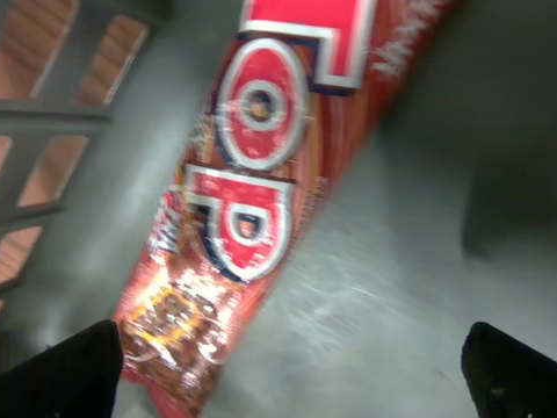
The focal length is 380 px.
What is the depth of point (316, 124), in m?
0.097
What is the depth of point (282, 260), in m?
0.112
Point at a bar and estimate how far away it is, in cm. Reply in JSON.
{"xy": [253, 197], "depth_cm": 10.5}
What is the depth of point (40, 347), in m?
0.158
